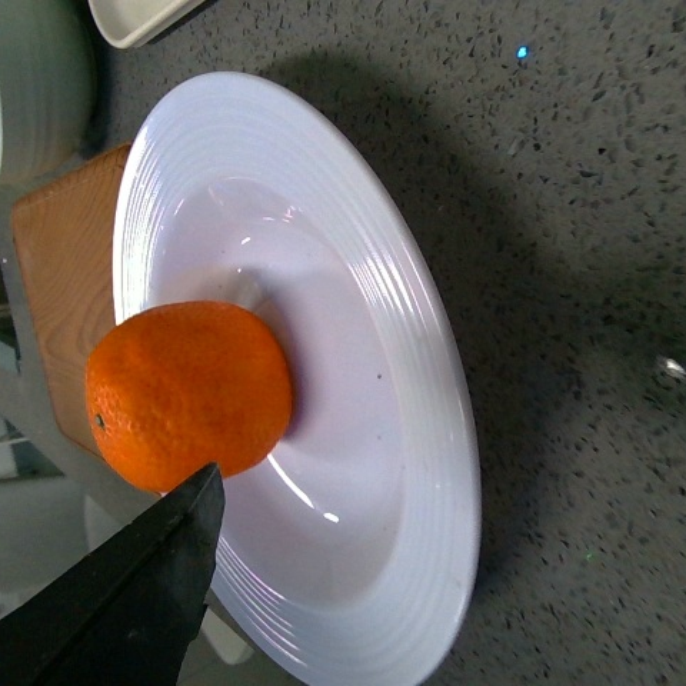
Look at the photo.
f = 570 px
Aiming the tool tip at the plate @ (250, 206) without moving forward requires 6.0cm left and 1.4cm up.
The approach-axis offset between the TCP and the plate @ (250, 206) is 12.1cm.
